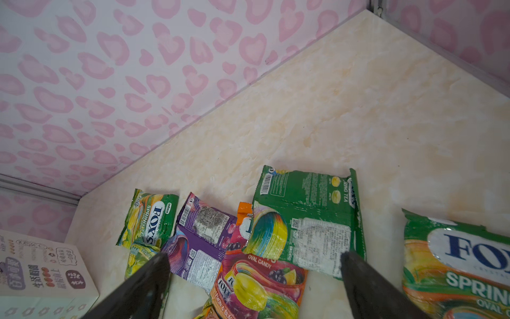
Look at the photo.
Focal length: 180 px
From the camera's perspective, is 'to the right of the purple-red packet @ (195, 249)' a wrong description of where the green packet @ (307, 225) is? no
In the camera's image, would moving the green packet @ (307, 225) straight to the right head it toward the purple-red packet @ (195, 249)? no
